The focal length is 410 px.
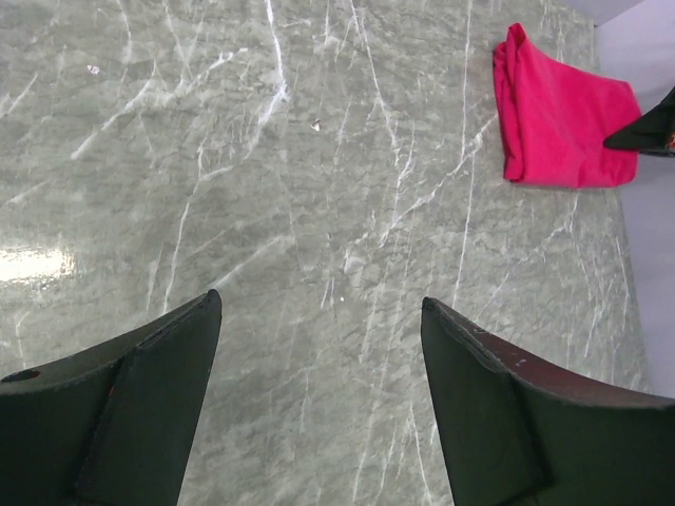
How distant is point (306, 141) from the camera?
1.214 feet

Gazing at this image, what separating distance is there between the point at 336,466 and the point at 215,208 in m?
0.24

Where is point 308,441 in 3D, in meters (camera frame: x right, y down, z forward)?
(-0.022, 0.151, 0.335)

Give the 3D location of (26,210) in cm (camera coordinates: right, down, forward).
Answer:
(-19.2, -2.8, 25.4)

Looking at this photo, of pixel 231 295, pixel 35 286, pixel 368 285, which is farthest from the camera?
pixel 368 285

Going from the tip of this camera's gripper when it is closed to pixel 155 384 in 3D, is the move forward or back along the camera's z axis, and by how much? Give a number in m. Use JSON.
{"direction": "back", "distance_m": 0.052}

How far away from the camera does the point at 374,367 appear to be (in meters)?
0.38

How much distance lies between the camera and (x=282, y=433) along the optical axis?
0.32m

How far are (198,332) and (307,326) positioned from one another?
225 millimetres

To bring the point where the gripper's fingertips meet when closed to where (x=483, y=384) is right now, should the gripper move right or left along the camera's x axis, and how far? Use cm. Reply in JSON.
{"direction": "right", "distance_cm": 3.7}

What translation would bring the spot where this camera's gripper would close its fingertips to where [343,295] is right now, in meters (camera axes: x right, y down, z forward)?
(0.012, 0.018, 0.221)

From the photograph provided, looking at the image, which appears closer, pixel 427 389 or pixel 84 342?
pixel 84 342

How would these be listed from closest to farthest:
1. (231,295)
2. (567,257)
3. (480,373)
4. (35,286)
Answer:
(480,373)
(35,286)
(231,295)
(567,257)

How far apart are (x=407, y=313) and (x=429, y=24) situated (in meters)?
0.34

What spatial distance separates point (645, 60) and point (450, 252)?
0.57 m

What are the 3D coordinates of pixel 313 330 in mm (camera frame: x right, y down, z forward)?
(-19, 63, 350)

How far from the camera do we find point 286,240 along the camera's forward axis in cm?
34.7

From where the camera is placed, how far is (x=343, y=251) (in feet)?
1.24

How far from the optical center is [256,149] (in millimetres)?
343

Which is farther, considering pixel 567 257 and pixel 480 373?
pixel 567 257

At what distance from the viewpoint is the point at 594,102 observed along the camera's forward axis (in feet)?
1.97

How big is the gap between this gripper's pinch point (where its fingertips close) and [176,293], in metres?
0.18

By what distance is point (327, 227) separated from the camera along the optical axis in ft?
1.22

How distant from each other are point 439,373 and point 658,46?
2.757 feet

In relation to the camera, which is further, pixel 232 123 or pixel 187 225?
pixel 232 123

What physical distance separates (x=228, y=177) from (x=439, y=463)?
1.106 feet

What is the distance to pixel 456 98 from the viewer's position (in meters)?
0.49
